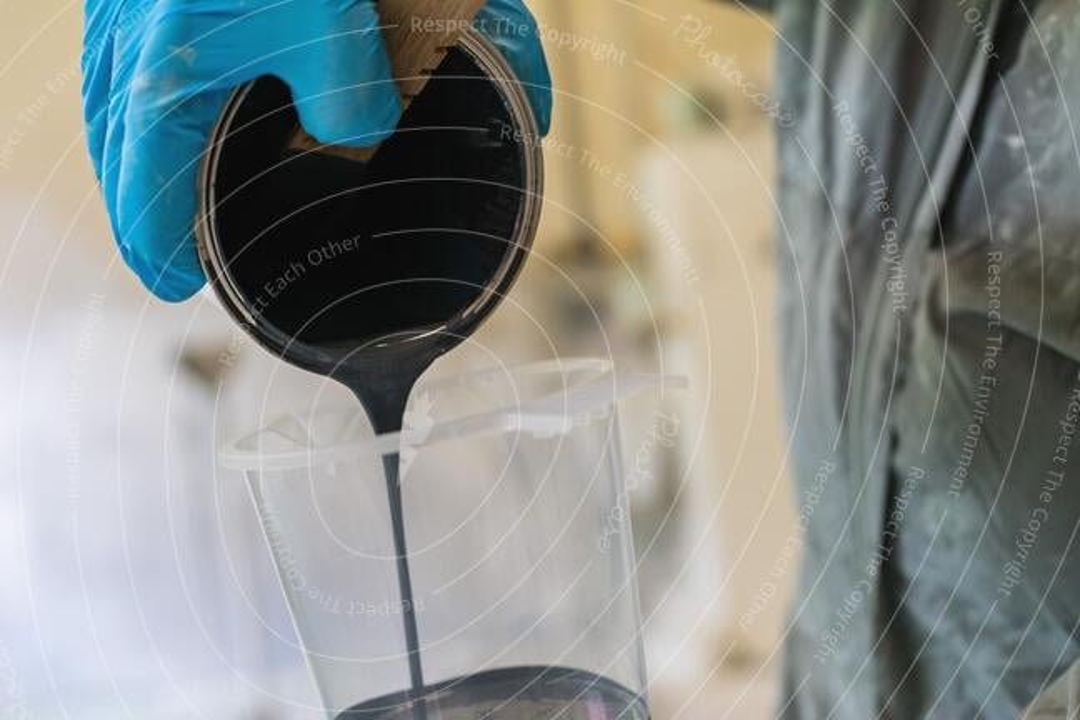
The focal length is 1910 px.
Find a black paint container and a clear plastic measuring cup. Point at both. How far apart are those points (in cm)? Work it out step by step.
Black paint container: pixel (374, 222), depth: about 58.8 cm
Clear plastic measuring cup: pixel (482, 630), depth: about 57.8 cm
Gap in the image plane: about 12.9 cm
Depth gap = 58.8 - 57.8 = 1.0 cm
Distance = sqrt(gap in the image plane^2 + depth gap^2) = sqrt(12.9^2 + 1.0^2) = 12.9 cm
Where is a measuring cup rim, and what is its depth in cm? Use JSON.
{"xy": [465, 427], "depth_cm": 55.6}
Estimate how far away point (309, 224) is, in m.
0.577
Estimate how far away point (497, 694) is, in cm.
56.5
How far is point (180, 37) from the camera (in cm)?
55.4
